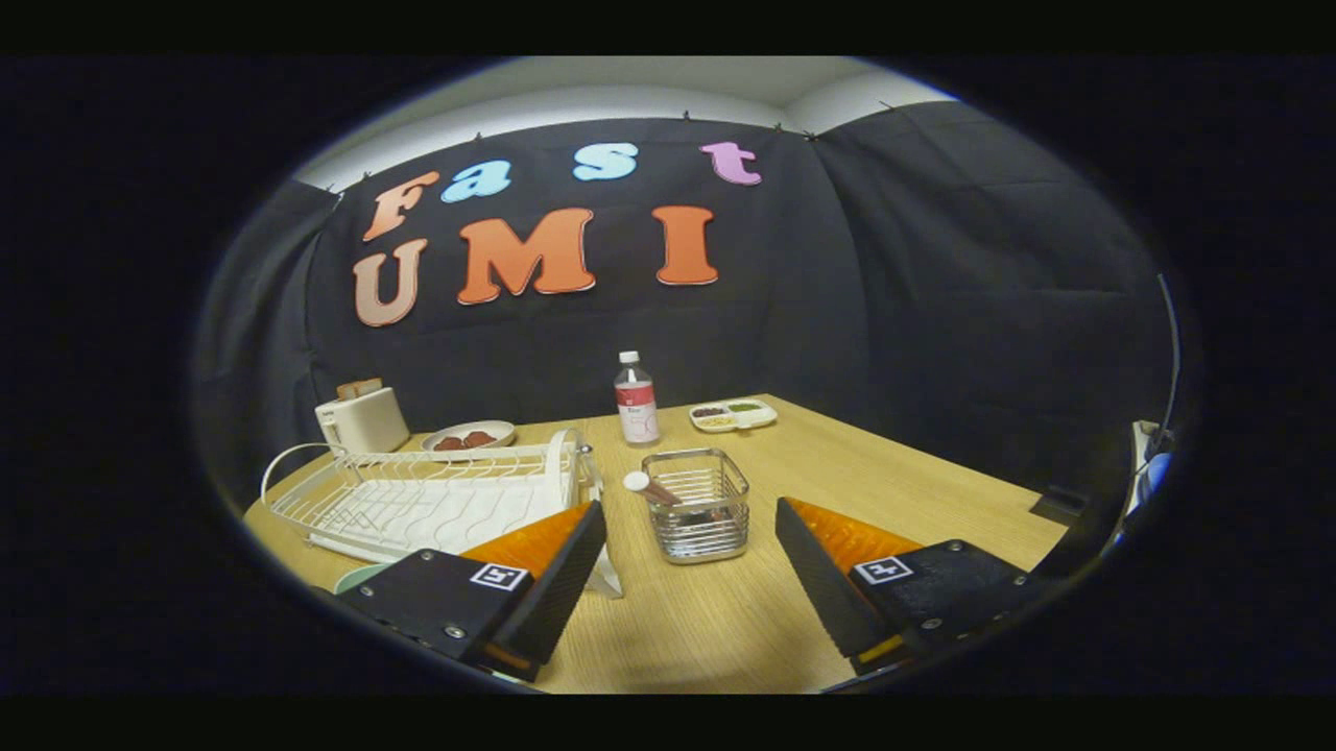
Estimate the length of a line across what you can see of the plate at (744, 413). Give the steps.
Actual size ≈ 16.1 cm
Edge pixels: (692, 420), (773, 409)
Size in pixels = √((773 − 692)² + (420 − 409)²) = 82 px
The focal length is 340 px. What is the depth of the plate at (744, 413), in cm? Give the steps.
Distance = focal length × actual size / size in pixels = 340 × 16.1 / 82 = 66.8 cm
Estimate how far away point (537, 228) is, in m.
0.70
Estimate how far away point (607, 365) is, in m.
0.80
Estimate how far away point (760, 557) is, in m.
0.25
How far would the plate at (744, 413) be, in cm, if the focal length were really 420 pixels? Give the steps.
Distance = focal length × actual size / size in pixels = 420 × 16.1 / 82 = 82.5 cm
